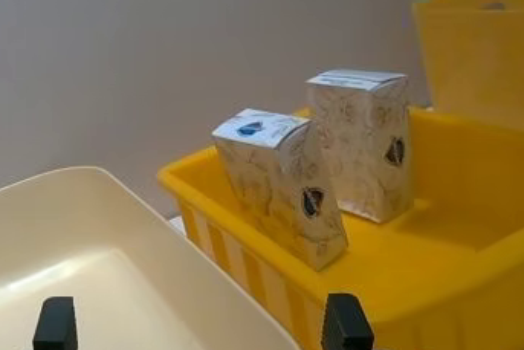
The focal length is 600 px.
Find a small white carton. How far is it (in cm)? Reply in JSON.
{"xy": [268, 152], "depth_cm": 34.7}
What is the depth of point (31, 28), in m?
0.436
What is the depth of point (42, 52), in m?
0.445
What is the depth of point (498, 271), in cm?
24.3
